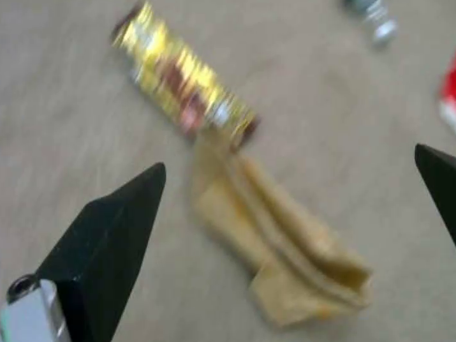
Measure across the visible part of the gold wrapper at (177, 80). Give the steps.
True size: about 20.3 cm
Edges: (120, 20), (239, 145)
Size in pixels = sqrt((239 - 120)^2 + (145 - 20)^2) = 173 px
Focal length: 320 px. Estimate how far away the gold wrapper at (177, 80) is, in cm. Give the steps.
Distance = focal length * true size / size in pixels = 320 * 20.3 / 173 = 37.5 cm
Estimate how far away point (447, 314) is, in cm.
33.8
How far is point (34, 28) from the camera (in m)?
0.39
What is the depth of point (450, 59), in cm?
69.9
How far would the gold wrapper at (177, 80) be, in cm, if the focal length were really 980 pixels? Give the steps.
Distance = focal length * true size / size in pixels = 980 * 20.3 / 173 = 115.0 cm
